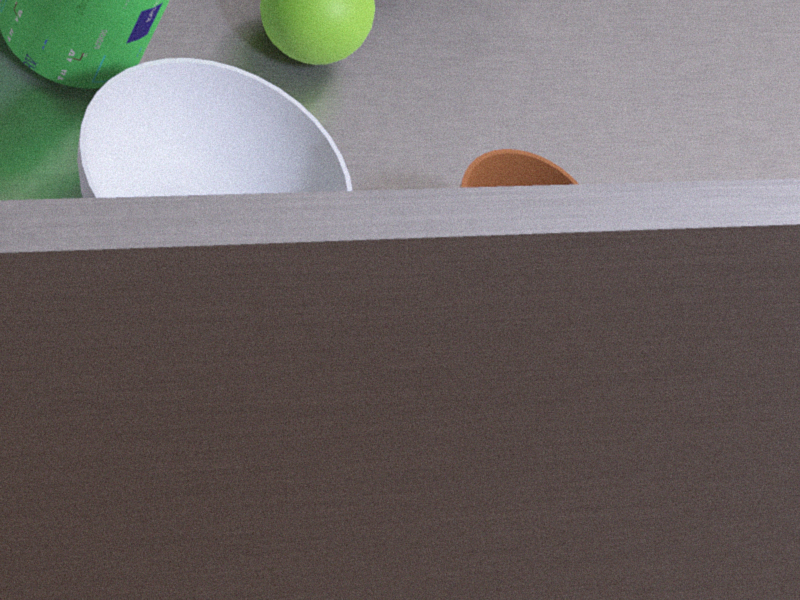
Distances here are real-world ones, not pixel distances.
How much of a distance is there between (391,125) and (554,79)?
0.436 ft

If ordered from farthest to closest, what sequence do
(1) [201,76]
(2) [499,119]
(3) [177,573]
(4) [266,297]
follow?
(2) [499,119], (1) [201,76], (3) [177,573], (4) [266,297]

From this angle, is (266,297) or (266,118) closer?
(266,297)

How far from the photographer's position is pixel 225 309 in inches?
40.96

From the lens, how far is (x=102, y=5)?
1.771 metres

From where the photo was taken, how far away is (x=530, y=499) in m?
1.230

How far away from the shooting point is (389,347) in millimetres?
1096

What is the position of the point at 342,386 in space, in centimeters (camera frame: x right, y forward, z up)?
(-2.0, 110.8, -3.0)

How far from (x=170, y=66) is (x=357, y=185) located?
14.7cm

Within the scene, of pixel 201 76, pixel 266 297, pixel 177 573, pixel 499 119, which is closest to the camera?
pixel 266 297

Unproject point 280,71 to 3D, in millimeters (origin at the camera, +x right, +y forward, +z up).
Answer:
(-72, 1902, 137)

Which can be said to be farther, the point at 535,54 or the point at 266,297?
the point at 535,54

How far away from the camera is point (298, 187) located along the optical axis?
1812 mm

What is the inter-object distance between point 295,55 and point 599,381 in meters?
0.756

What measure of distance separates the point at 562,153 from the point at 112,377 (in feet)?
3.039

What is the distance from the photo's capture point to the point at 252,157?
1822mm

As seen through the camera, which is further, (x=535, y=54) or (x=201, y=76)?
(x=535, y=54)

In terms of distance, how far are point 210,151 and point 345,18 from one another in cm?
12.3

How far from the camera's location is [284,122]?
181.3cm

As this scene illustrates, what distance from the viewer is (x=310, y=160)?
1809 millimetres

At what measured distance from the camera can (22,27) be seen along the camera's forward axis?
1.807m

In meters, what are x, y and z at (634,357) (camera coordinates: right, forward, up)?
(0.086, 1.159, -0.021)

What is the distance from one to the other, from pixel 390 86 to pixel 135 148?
0.653 feet
